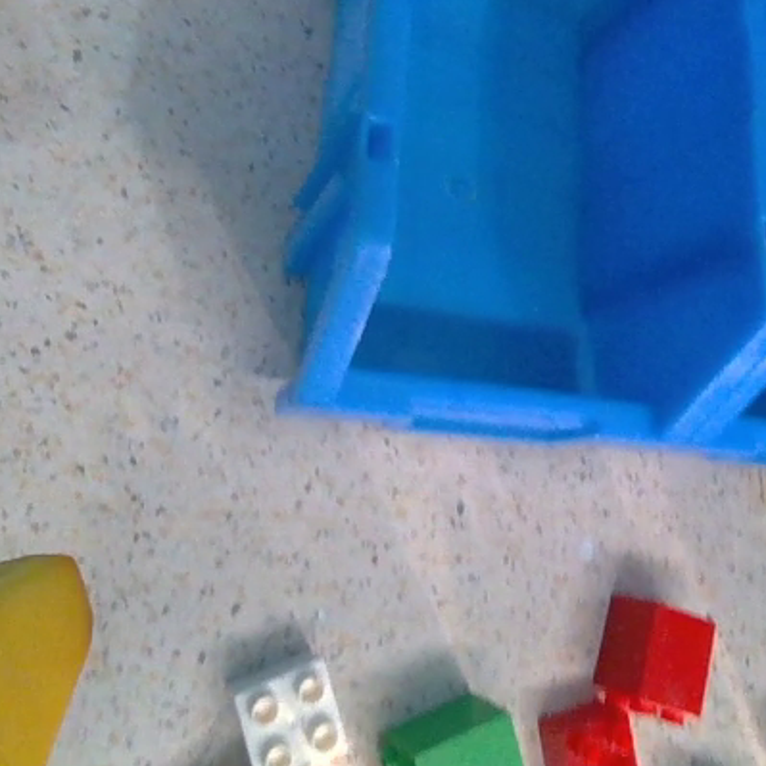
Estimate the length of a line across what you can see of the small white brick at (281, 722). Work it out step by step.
True span ≈ 3.1 cm
Endpoints: (244, 733), (336, 707)
Span in the image = √((336 − 244)² + (733 − 707)²) = 96 px
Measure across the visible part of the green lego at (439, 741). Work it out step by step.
True span ≈ 5.0 cm
Endpoints: (381, 741), (517, 741)
Span in the image = 517 − 381 = 136 px
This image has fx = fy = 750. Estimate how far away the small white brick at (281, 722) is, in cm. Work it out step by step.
Distance = focal length × true span / span in the image = 750 × 3.1 / 96 = 24.2 cm
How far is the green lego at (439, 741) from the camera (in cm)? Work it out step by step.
Distance = focal length × true span / span in the image = 750 × 5.0 / 136 = 27.6 cm
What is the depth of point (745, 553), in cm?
36.2
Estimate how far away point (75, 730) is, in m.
0.24
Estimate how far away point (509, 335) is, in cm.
33.1
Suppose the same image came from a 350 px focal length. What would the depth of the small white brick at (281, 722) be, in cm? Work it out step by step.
Distance = focal length × true span / span in the image = 350 × 3.1 / 96 = 11.3 cm
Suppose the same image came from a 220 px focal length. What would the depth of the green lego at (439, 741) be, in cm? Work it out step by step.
Distance = focal length × true span / span in the image = 220 × 5.0 / 136 = 8.1 cm
